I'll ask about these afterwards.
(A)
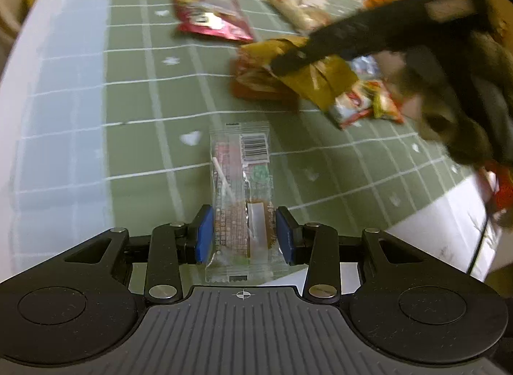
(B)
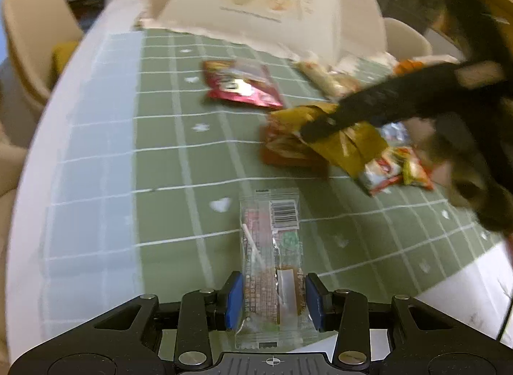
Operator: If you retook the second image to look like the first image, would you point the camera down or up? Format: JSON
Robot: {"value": "down"}
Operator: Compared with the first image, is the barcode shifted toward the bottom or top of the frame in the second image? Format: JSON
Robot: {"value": "bottom"}
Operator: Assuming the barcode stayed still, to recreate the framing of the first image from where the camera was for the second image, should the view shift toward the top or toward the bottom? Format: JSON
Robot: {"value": "toward the bottom"}
